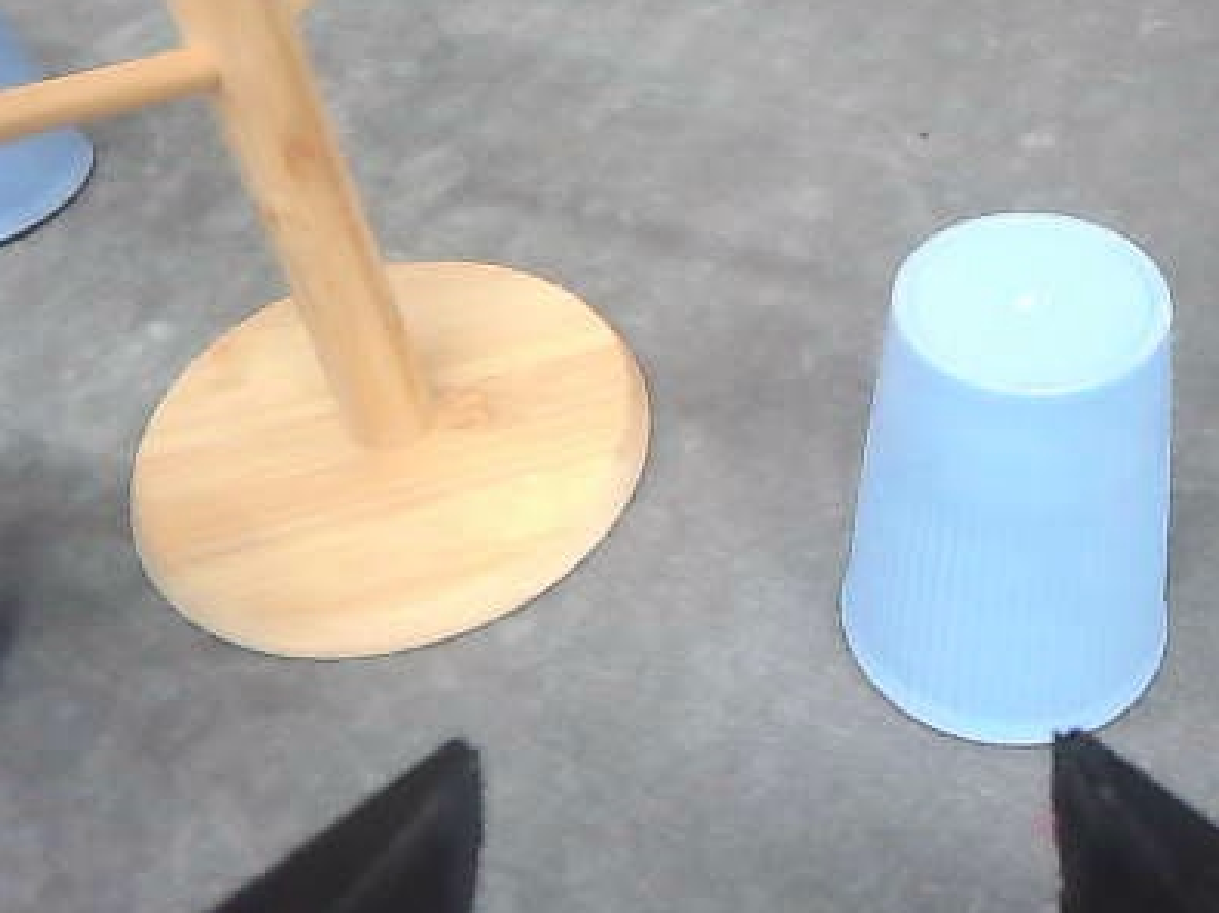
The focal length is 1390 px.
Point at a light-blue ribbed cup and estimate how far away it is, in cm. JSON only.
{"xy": [1004, 575], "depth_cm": 30.0}
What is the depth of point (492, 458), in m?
0.396
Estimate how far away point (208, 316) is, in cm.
46.4
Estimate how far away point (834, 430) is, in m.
0.412
